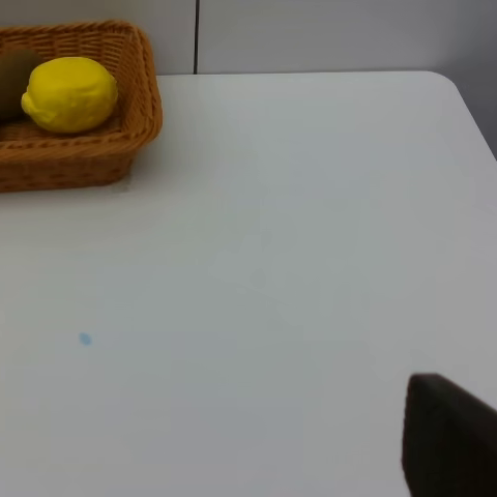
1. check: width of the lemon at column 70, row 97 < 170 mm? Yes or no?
Yes.
